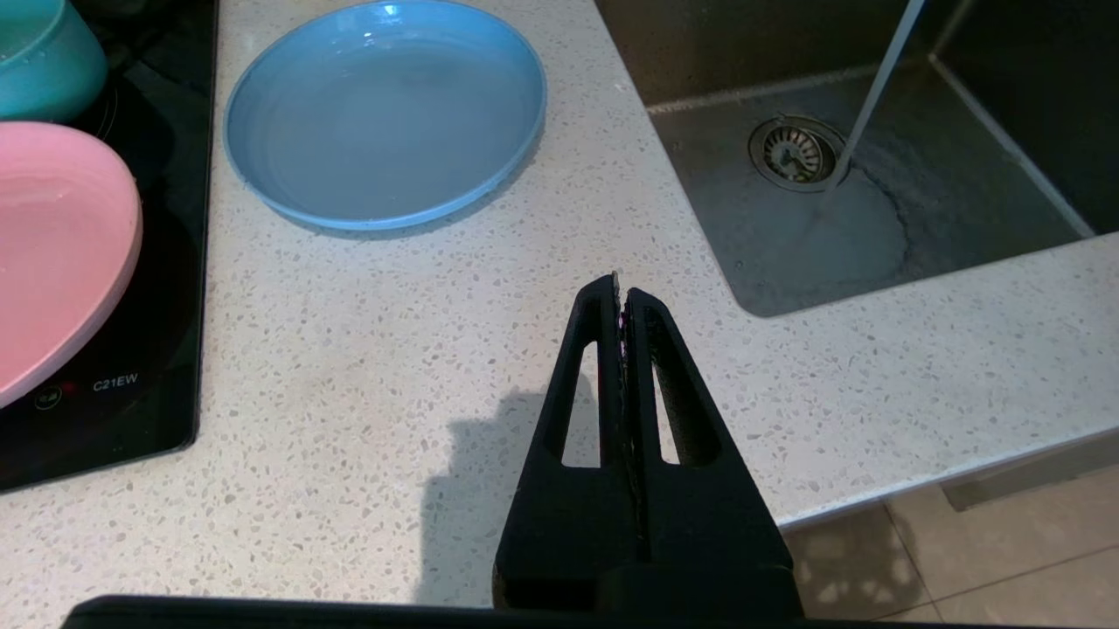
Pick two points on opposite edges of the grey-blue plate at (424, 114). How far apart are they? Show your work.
True size ≈ 19.8 cm
Edge pixels: (225, 114), (543, 114)
Size in the image = 543 - 225 = 318 px
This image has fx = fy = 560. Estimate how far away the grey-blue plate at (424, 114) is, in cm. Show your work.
Distance from the camera = focal length * true size / size in the image = 560 * 19.8 / 318 = 34.9 cm
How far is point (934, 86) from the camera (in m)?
0.682
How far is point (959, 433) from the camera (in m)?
0.280
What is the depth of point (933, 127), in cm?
65.4
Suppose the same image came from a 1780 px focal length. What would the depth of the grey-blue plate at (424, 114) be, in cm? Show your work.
Distance from the camera = focal length * true size / size in the image = 1780 * 19.8 / 318 = 110.8 cm
